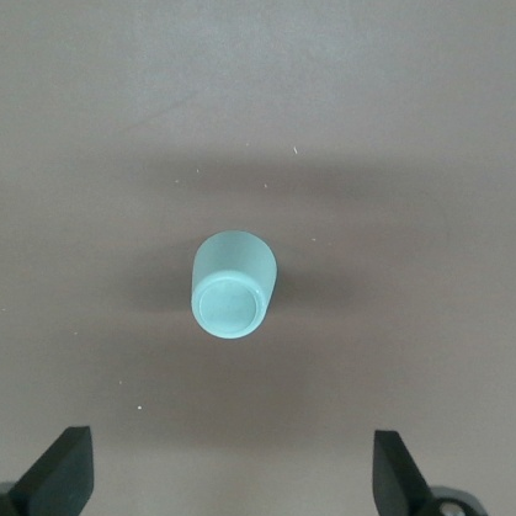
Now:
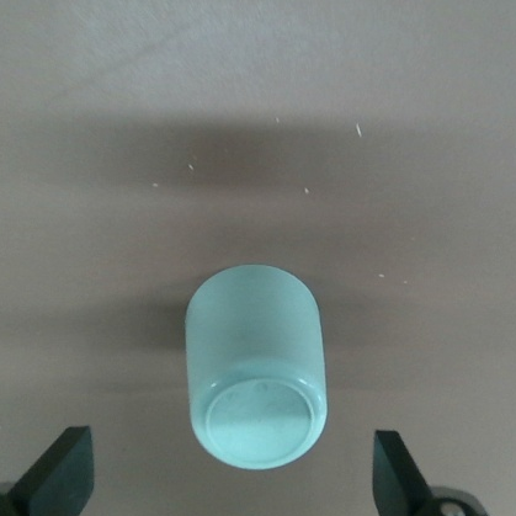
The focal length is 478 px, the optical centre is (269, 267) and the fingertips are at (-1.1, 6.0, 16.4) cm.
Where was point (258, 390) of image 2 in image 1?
[227, 287]
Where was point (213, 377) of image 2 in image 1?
[202, 281]
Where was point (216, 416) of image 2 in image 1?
[204, 302]
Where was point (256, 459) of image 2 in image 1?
[227, 330]
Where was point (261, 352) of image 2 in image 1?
[230, 268]
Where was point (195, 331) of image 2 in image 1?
[196, 265]
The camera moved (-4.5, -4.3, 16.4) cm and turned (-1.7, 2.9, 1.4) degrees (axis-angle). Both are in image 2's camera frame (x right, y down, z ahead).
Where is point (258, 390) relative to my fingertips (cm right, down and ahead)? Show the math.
Same point in image 1: (227, 287)
Lens distortion: small
Corrected for the turn = (227, 287) rotated by (1.7, -2.9, -1.4) degrees = (203, 274)
Shift in y = 274 − 390 = -116 px
Pixels from centre = 274 − 267 = 7 px
Depth = (focal length × move down − pixels from centre × move ahead) / shift = (478 × (-4.3) − 7 × 16.4) / (-116) = (-2055.4 − 114.8) / (-116) = -2170.2 / (-116) = 18.7 cm
Right of the camera = (x − centre x) × depth / focal length = (258 − 269) × 18.7 / 478 = -0.4 cm
Down from the camera = (y − centre y) × depth / focal length = (390 − 267) × 18.7 / 478 = 4.8 cm
From the fingertips = (right, down, depth) − fingertips = (-0.4, 4.8, 18.7) − (-1.1, 6.0, 16.4) = (0.7, -1.2, 2.3) cm
If I closed now, would that point be between the fingertips? no
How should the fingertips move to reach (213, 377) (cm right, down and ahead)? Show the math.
Same point in image 1: (202, 281)
Lens distortion: small
Corrected for the turn = (202, 281) rotated by (1.7, -2.9, -1.4) degrees = (177, 269)
Shift in y = 269 − 377 = -108 px
Pixels from centre = 269 − 267 = 2 px
Depth = (focal length × move down − pixels from centre × move ahead) / shift = (478 × (-4.3) − 2 × 16.4) / (-108) = (-2055.4 − 32.8) / (-108) = -2088.2 / (-108) = 19.3 cm
Right of the camera = (x − centre x) × depth / focal length = (213 − 269) × 19.3 / 478 = -2.3 cm
Down from the camera = (y − centre y) × depth / focal length = (377 − 267) × 19.3 / 478 = 4.4 cm
From the fingertips = (right, down, depth) − fingertips = (-2.3, 4.4, 19.3) − (-1.1, 6.0, 16.4) = (-1.2, -1.6, 2.9) cm
If I closed now, would that point be between the fingertips? no
